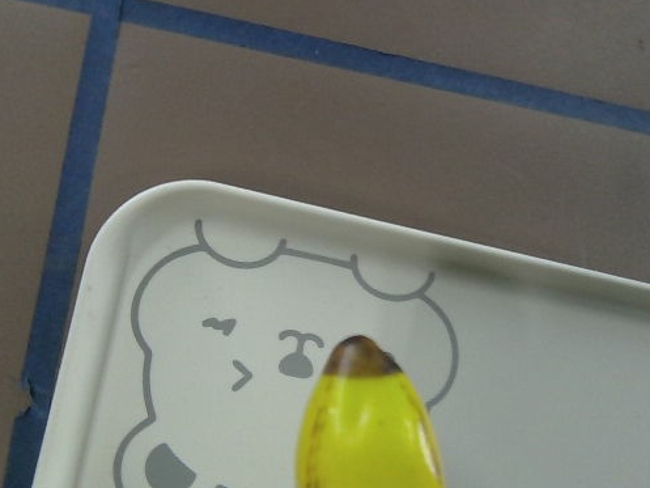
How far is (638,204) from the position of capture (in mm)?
240

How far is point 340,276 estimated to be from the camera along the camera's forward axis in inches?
8.34

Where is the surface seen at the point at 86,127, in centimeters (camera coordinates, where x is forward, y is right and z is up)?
(20.6, -8.0, 3.9)

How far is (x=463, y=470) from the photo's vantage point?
0.211 m

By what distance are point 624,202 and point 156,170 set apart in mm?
177

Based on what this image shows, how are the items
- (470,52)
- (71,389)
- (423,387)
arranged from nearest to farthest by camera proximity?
(71,389), (423,387), (470,52)

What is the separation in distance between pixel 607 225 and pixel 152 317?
173 mm

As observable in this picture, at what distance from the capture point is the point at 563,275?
0.223 meters

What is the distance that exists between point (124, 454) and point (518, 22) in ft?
0.699

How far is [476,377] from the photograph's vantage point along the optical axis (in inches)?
8.51

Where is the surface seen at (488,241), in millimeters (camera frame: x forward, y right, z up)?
(226, 61, 1)

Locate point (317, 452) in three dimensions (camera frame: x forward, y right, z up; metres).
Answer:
(0.128, -0.002, -0.044)

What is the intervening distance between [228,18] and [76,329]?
0.119m

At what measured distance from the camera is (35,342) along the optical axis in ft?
0.635

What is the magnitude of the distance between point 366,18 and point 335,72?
0.025m

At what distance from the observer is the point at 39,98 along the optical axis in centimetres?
20.4

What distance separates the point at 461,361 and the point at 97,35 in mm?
170

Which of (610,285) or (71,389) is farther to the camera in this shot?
(610,285)

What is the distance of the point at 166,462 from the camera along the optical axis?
0.193 m

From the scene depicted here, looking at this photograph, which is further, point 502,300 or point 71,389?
point 502,300

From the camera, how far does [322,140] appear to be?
8.65 inches

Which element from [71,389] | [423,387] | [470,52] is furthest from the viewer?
[470,52]
